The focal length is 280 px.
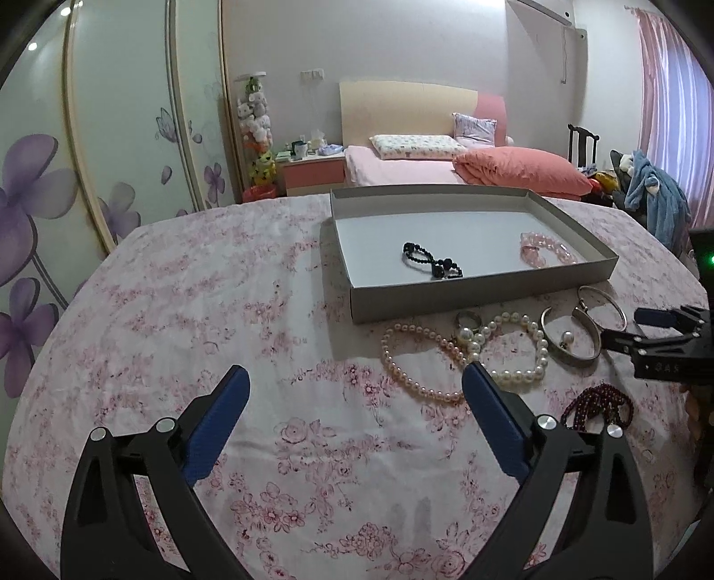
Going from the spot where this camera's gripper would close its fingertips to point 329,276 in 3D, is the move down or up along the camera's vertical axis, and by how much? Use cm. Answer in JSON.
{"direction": "up", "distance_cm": 4.7}

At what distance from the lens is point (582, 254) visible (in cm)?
27.6

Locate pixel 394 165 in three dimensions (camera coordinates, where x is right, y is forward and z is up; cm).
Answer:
(24.1, 159.3, 78.1)

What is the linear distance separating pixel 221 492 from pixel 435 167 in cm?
179.7

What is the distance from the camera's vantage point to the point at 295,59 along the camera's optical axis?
1.526 m

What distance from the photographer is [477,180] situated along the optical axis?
1299mm

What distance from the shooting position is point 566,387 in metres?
0.147

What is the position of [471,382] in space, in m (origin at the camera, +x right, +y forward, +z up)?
(0.045, 0.096, -0.036)

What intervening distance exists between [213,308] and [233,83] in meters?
2.201

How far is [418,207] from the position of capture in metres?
0.358

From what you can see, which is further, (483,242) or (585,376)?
(483,242)

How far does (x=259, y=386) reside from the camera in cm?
16.5

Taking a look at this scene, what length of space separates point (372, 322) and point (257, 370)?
92 mm

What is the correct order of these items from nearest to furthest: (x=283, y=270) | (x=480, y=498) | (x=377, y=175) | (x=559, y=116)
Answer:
(x=480, y=498) < (x=283, y=270) < (x=377, y=175) < (x=559, y=116)

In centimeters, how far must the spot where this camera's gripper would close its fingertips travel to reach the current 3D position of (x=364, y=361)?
5.3

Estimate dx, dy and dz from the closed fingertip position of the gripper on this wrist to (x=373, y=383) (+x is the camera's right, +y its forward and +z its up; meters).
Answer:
(0.011, 0.037, -0.024)

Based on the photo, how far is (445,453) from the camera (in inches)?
5.02

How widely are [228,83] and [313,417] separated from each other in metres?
2.352

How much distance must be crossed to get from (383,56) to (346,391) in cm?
238.2

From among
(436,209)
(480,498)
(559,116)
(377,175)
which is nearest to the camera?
(480,498)

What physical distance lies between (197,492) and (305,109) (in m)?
2.313

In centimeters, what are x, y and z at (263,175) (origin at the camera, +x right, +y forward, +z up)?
(-71.0, 189.1, 87.7)

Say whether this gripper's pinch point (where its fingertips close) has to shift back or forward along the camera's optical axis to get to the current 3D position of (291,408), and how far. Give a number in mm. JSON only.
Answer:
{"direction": "forward", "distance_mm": 23}

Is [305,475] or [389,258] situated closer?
[305,475]

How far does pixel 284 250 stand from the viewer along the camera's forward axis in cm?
29.2

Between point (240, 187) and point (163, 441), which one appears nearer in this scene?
point (163, 441)

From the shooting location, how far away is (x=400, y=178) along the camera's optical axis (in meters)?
1.393
